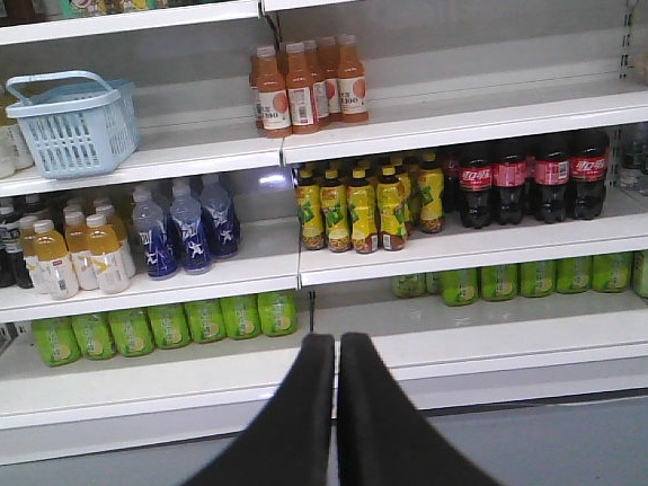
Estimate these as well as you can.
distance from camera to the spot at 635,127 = 1.47 meters
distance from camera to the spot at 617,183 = 1.56 meters
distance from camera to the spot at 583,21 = 1.40 meters
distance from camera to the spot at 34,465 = 1.31 meters
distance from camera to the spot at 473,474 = 0.07 meters
